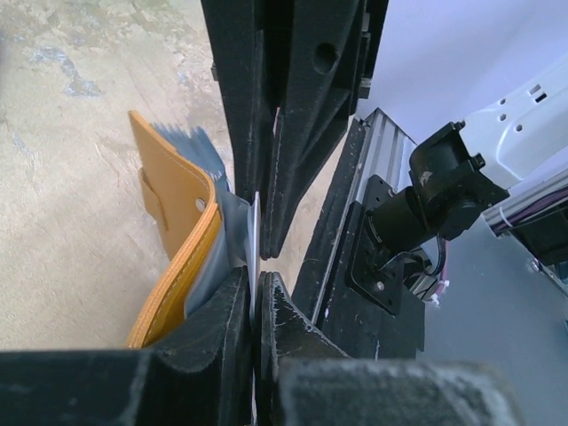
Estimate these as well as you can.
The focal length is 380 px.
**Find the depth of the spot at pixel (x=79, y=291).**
0.233 m

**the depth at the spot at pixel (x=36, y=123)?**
0.275 m

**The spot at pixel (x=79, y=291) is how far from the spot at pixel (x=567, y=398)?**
0.645 m

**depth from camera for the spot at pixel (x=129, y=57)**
0.371 m

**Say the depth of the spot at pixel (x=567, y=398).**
0.536 m

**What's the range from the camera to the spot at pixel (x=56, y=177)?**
0.262 m

